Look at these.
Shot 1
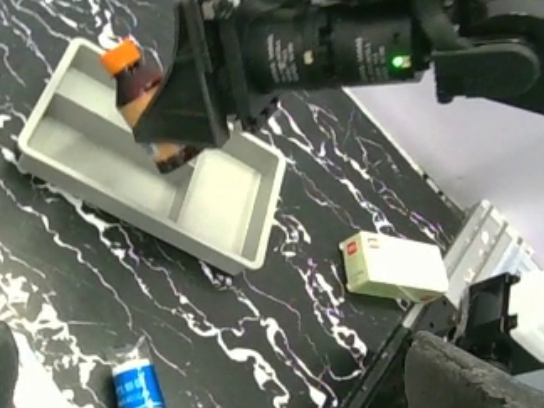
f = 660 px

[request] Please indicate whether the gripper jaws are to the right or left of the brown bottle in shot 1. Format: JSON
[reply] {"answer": "right"}
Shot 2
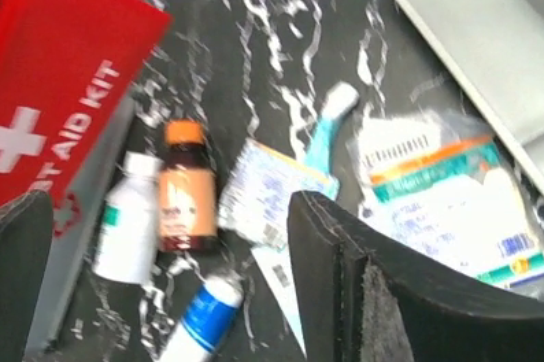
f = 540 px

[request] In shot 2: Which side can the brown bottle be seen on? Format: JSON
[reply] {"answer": "left"}
